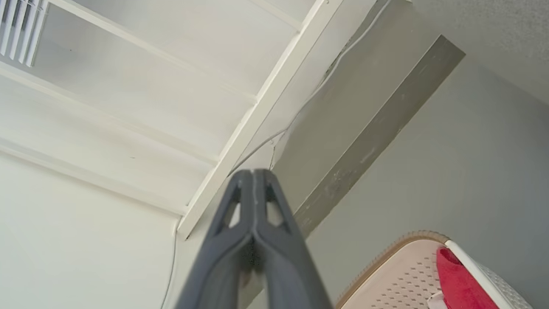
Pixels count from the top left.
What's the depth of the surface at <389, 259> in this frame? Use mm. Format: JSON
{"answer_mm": 492}
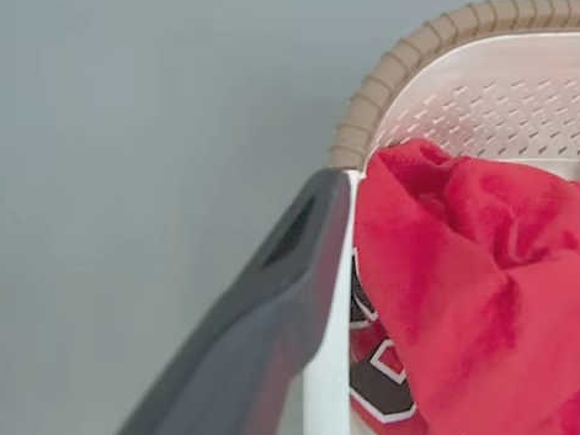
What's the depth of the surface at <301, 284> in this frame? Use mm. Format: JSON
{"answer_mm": 85}
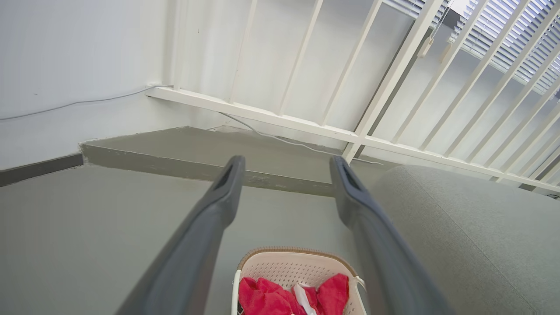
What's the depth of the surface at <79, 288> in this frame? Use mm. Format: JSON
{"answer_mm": 415}
